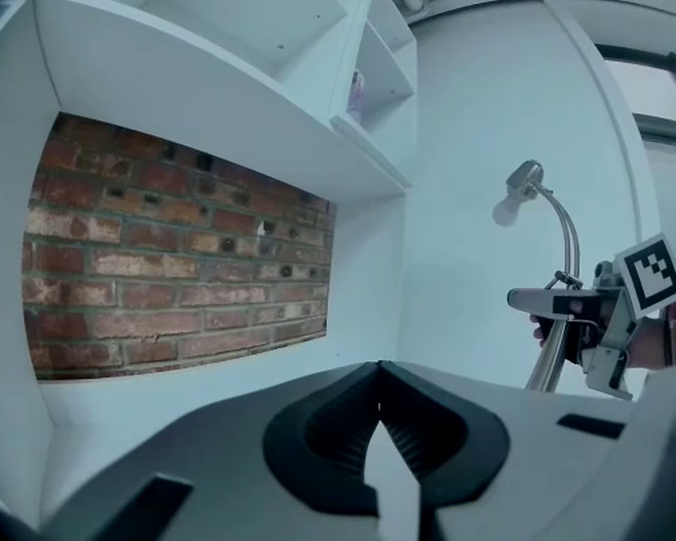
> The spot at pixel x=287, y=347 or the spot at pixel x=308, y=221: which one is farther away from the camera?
spot at pixel x=308, y=221
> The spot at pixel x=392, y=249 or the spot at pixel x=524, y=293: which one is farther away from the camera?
spot at pixel x=392, y=249
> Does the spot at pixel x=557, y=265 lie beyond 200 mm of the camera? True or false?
True
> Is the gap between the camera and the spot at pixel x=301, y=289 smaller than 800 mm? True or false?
True
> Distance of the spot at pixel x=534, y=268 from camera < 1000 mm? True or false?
True
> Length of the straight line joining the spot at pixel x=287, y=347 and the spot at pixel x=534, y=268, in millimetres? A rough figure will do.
801
